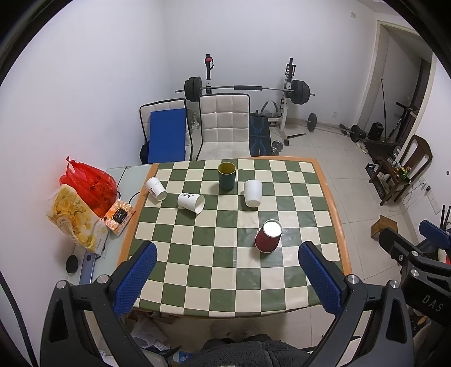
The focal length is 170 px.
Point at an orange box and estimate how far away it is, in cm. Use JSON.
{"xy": [118, 216], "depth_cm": 59.0}
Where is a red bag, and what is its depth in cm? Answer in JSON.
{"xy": [89, 183], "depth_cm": 56.1}
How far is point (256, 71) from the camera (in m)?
1.856
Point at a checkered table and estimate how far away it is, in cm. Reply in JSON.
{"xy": [225, 271], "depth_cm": 51.6}
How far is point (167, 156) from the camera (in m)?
1.219
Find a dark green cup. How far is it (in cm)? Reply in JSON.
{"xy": [227, 175], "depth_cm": 64.9}
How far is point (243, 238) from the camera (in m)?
0.589
